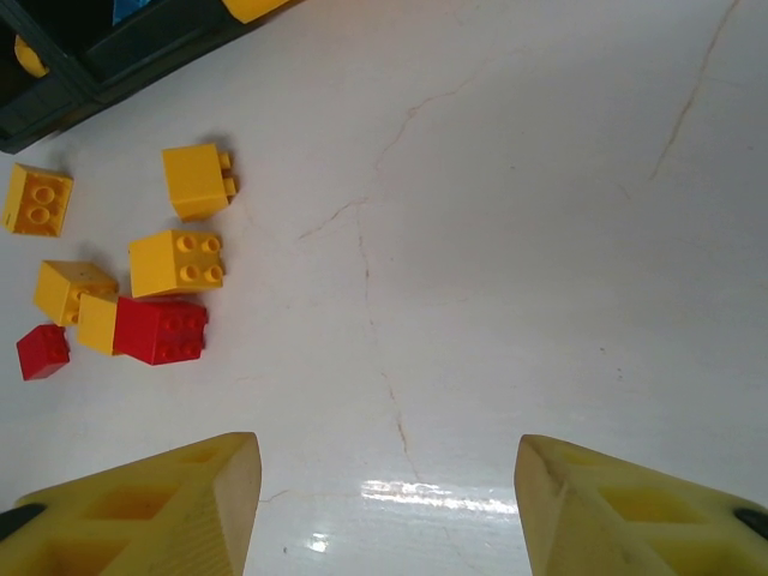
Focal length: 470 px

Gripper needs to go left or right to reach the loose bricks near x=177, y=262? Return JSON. {"estimate": "left"}
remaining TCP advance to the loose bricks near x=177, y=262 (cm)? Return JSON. {"estimate_cm": 15.7}
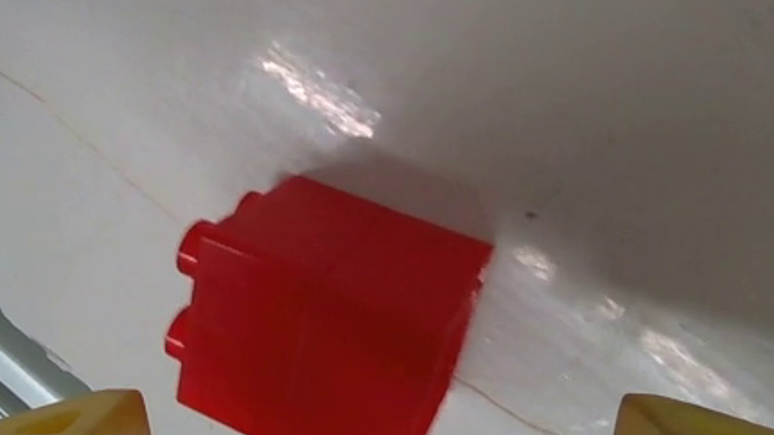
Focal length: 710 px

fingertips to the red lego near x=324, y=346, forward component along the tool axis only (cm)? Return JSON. {"estimate_cm": 0.8}
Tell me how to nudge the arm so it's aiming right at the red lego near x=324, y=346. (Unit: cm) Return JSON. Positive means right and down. {"right_cm": -0.8, "down_cm": -0.7}
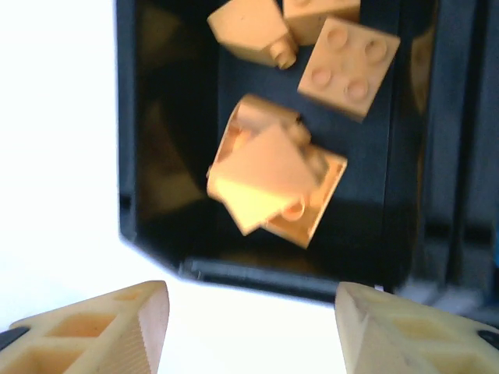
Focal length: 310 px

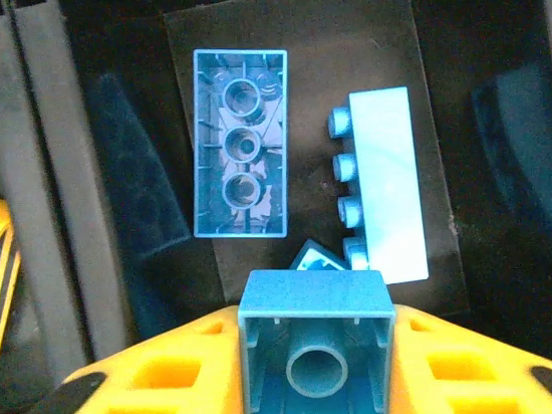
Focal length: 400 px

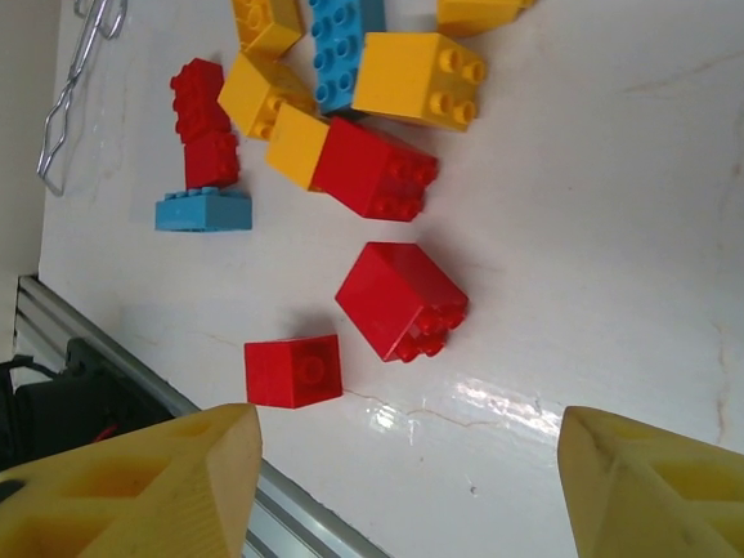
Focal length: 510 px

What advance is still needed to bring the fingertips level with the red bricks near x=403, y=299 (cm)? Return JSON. {"estimate_cm": 9.5}
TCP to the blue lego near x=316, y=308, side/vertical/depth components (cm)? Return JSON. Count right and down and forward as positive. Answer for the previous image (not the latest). {"right_cm": 0.0, "down_cm": -1.5, "forward_cm": -0.9}
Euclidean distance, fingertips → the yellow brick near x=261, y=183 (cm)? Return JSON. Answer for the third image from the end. {"estimate_cm": 4.8}
